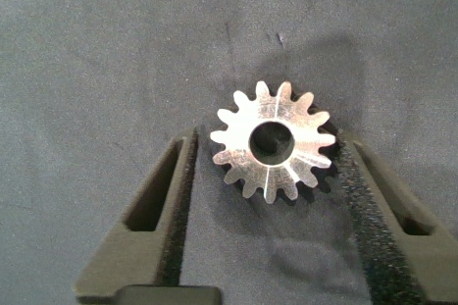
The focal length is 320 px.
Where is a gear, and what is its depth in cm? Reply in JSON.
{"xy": [273, 141], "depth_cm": 13.0}
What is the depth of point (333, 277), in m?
0.142
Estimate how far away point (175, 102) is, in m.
0.133
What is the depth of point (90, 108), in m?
0.137
